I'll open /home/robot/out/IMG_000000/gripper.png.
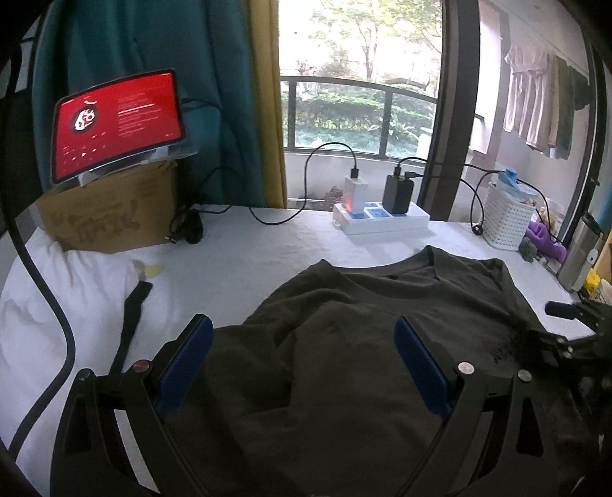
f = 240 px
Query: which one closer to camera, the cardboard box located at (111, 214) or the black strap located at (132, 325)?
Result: black strap
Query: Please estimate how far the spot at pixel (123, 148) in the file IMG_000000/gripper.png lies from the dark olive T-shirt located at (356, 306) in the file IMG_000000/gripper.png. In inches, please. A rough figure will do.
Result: 16
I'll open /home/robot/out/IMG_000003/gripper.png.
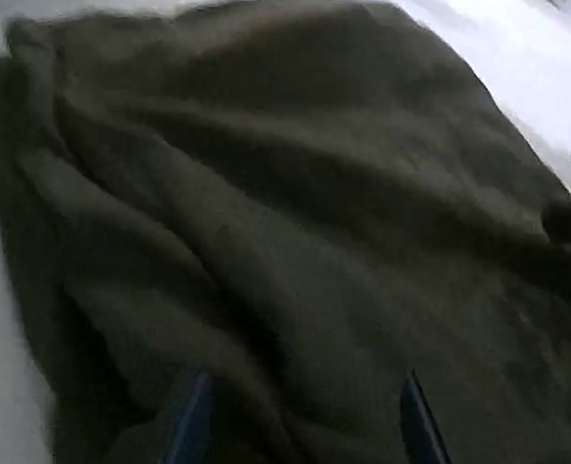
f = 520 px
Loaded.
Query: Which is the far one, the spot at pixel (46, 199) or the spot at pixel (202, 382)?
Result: spot at pixel (46, 199)
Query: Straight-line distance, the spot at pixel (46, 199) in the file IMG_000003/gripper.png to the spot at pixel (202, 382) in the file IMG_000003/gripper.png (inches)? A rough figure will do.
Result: 4
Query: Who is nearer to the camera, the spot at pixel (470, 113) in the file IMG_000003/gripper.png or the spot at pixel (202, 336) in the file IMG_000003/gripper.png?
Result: spot at pixel (202, 336) in the file IMG_000003/gripper.png
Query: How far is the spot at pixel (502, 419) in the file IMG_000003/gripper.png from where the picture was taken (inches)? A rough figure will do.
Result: 6
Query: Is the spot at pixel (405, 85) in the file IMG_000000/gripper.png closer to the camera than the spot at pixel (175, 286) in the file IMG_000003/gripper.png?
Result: nope
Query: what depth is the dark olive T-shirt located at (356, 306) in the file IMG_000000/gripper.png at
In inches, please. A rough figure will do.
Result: 10
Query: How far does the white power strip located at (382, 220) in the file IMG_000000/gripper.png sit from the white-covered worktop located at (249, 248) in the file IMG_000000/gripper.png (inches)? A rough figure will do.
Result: 9
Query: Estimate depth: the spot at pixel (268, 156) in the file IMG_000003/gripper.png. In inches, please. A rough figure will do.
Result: 8
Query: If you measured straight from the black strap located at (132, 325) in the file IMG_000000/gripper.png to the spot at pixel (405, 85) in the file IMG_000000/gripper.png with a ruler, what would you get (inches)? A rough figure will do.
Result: 88
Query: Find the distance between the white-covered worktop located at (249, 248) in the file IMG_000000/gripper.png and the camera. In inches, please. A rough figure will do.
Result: 14
